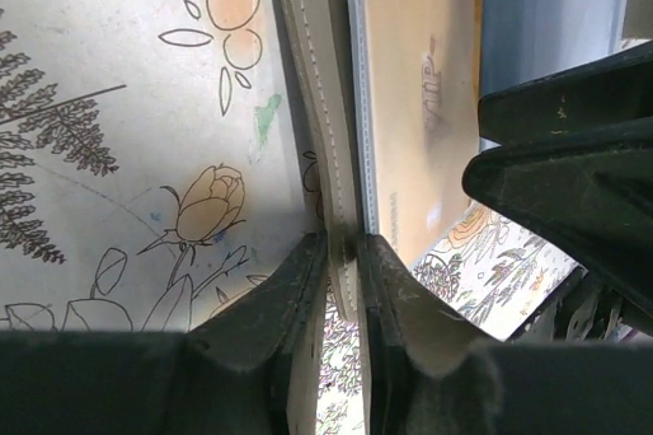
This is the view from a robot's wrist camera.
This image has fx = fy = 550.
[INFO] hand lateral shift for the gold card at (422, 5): 0.02 m to the right
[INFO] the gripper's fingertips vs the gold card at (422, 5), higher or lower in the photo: lower
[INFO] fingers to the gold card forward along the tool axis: 0.04 m
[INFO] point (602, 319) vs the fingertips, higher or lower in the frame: lower
